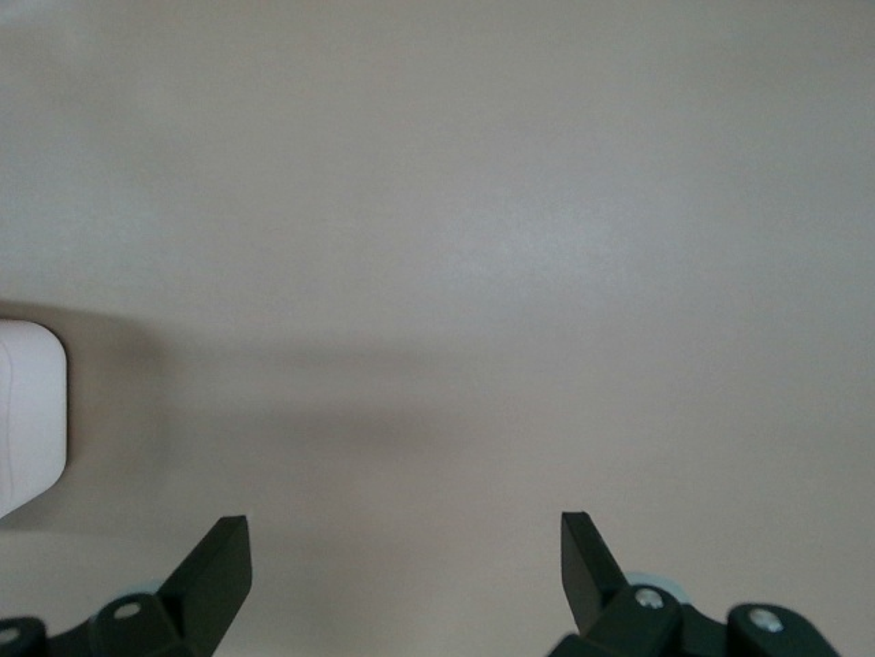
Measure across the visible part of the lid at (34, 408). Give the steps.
Physical size ≈ 18.1 cm
Edges: (34, 323), (34, 497)
Apparent size = 497 - 323 = 174 px
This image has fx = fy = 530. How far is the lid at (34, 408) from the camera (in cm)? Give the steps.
Depth = focal length · physical size / apparent size = 530 · 18.1 / 174 = 55.1 cm
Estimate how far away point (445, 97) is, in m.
0.560
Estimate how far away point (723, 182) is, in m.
0.559
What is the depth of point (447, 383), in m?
0.584
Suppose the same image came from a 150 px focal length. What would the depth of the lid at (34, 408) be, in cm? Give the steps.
Depth = focal length · physical size / apparent size = 150 · 18.1 / 174 = 15.6 cm
